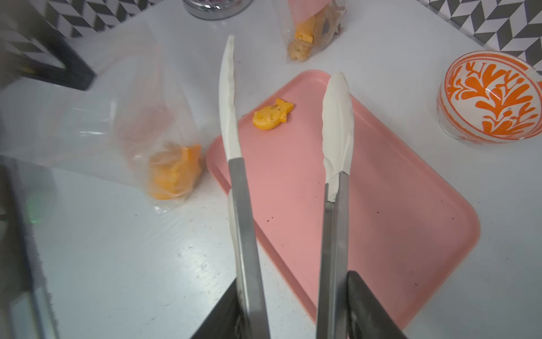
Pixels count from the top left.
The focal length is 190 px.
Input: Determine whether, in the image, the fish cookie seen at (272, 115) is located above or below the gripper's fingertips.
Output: In the image, the fish cookie seen at (272, 115) is above the gripper's fingertips.
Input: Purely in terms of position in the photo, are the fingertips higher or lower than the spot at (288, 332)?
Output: In the photo, the fingertips appear higher than the spot at (288, 332).
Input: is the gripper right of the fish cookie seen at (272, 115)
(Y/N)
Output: Y
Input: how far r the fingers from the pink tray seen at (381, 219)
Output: 18.6 cm, roughly.
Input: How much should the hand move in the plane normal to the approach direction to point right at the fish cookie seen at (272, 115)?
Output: It's 1.8 cm left and 3.7 cm up.
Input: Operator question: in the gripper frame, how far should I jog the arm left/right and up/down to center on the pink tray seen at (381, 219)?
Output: It's 11.9 cm right and 6.4 cm down.
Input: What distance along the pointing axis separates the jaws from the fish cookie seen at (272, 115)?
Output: The fish cookie seen at (272, 115): 22.5 cm.
